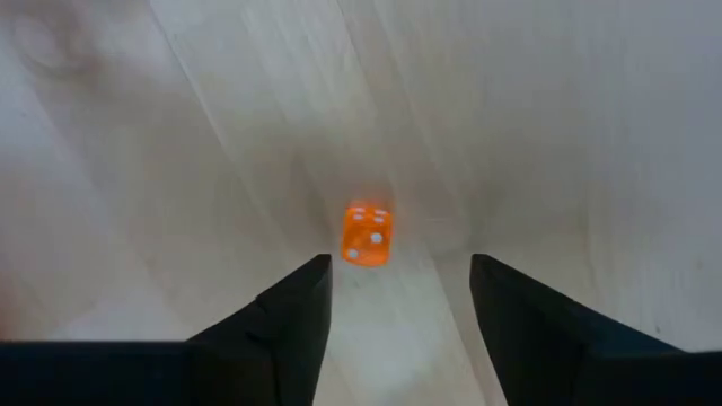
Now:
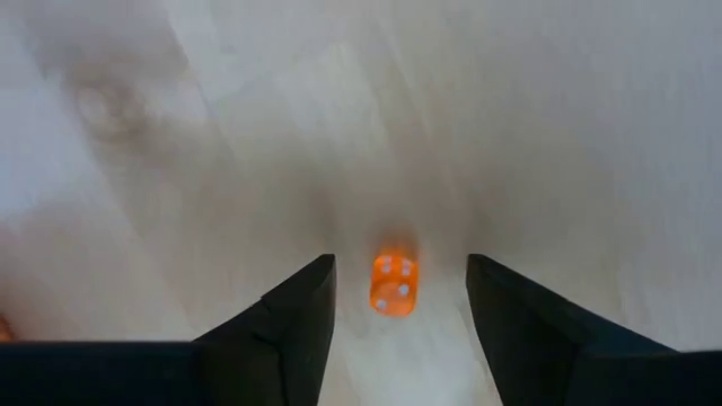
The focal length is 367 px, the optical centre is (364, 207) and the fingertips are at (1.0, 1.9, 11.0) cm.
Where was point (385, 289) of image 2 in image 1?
[358, 238]
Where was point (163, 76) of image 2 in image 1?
[114, 4]
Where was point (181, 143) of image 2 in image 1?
[136, 84]
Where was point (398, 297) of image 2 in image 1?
[371, 246]
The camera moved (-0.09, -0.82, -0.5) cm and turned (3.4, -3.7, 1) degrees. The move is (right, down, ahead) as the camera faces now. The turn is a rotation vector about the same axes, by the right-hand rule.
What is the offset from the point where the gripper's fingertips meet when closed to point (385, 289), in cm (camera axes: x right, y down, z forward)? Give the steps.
Match in image 1: (358, 238)
Lens distortion: small
With the camera's turn undone = (358, 238) rotated by (-3.4, 3.7, -1) degrees = (382, 260)
Parallax in y = 260 - 289 = -29 px
Pixels from centre = 260 - 207 = 53 px
Depth = (focal length · move down - pixels from centre · move ahead) / parallax = (367 · (-0.82) - 53 · (-0.5)) / (-29) = (-300.94 - (-26.5)) / (-29) = -274.44 / (-29) = 9.5 cm
Right of the camera = (x - centre x) · depth / focal length = (385 - 364) · 9.5 / 367 = 0.5 cm
Down from the camera = (y - centre y) · depth / focal length = (289 - 207) · 9.5 / 367 = 2.1 cm
Offset = (right, down, depth) - fingertips = (0.5, 2.1, 9.5) - (1.0, 1.9, 11.0) = (-0.5, 0.2, -1.5) cm
Between the fingers? yes
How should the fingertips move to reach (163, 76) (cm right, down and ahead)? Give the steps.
Match in image 1: (114, 4)
Lens distortion: small
With the camera's turn undone = (114, 4) rotated by (-3.4, 3.7, -1) degrees = (151, 43)
Parallax in y = 43 - 76 = -33 px
Pixels from centre = 43 - 207 = -164 px
Depth = (focal length · move down - pixels from centre · move ahead) / parallax = (367 · (-0.82) - (-164) · (-0.5)) / (-33) = (-300.94 - 82) / (-33) = -382.94 / (-33) = 11.6 cm
Right of the camera = (x - centre x) · depth / focal length = (163 - 364) · 11.6 / 367 = -6.4 cm
Down from the camera = (y - centre y) · depth / focal length = (76 - 207) · 11.6 / 367 = -4.1 cm
Offset = (right, down, depth) - fingertips = (-6.4, -4.1, 11.6) - (1.0, 1.9, 11.0) = (-7.4, -6.0, 0.6) cm
Between the fingers? no
